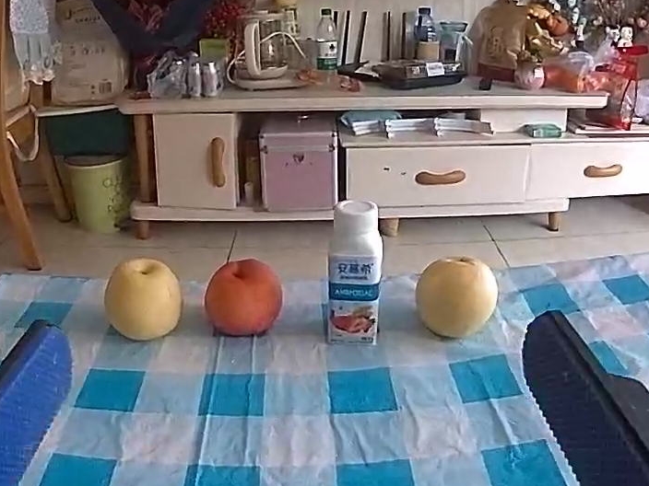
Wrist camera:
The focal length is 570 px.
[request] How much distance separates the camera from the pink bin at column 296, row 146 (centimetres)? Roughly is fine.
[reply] Its depth is about 155 cm.
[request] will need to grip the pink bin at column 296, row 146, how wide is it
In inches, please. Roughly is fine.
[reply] Somewhere near 8 in.
